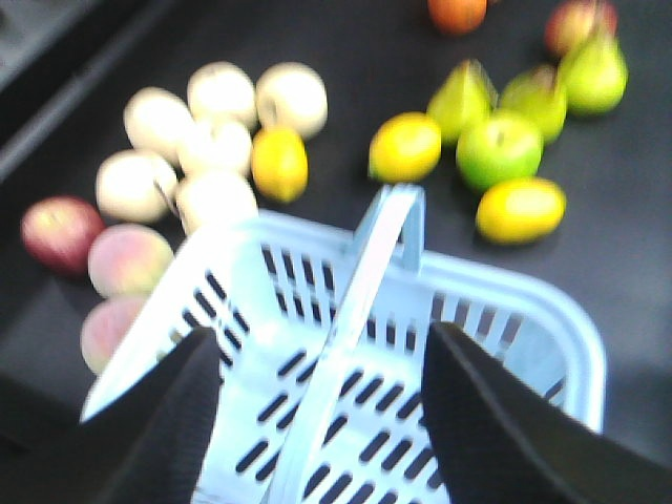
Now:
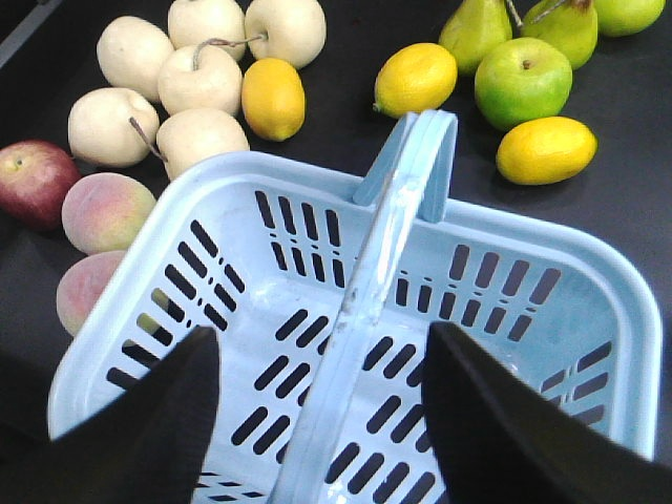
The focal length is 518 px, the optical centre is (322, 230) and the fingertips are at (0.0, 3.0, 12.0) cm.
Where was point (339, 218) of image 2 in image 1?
[333, 271]
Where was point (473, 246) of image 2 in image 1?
[447, 293]
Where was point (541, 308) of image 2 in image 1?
[511, 346]
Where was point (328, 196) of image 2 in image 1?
[323, 252]
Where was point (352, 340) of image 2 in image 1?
[333, 367]
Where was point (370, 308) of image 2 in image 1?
[348, 341]
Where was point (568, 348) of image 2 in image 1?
[535, 382]
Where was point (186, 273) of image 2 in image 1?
[199, 316]
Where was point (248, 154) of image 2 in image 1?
[256, 216]
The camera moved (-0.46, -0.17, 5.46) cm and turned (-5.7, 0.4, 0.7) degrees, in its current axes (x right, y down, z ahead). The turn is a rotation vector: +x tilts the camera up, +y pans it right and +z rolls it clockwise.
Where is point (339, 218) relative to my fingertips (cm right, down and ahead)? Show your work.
Same point in image 1: (333, 271)
Lens distortion: small
Without the rotation = (333, 271) rotated by (5.7, -0.4, -0.7) degrees = (330, 219)
Disparity in x = 330 - 339 = -9 px, too small to triangulate
Depth ≈ 33.6 cm
Right of the camera = (x - centre x) × depth / focal length = (339 - 322) × 33.6 / 518 = 1.1 cm
Down from the camera = (y - centre y) × depth / focal length = (218 - 230) × 33.6 / 518 = -0.8 cm
From the fingertips = (right, down, depth) - fingertips = (1.1, -0.8, 33.6) - (0.0, 3.0, 12.0) = (1.1, -3.8, 21.6) cm
Between the fingers? no
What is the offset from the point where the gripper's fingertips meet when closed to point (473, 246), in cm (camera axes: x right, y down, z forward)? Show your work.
Same point in image 1: (447, 293)
Lens distortion: small
Without the rotation = (447, 293) rotated by (5.7, -0.4, -0.7) degrees = (443, 240)
Disparity in x = 443 - 473 = -30 px
Pixels from centre = 443 - 322 = 121 px
Depth = (focal length × move right - pixels from centre × move ahead) / disparity = (518 × (-0.46) - 121 × 5.46) / (-30) = (-238.28 - 660.66) / (-30) = -898.94 / (-30) = 30.0 cm
Right of the camera = (x - centre x) × depth / focal length = (473 - 322) × 30.0 / 518 = 8.7 cm
Down from the camera = (y - centre y) × depth / focal length = (246 - 230) × 30.0 / 518 = 0.9 cm
From the fingertips = (right, down, depth) - fingertips = (8.7, 0.9, 30.0) - (0.0, 3.0, 12.0) = (8.7, -2.1, 18.0) cm
Between the fingers? no
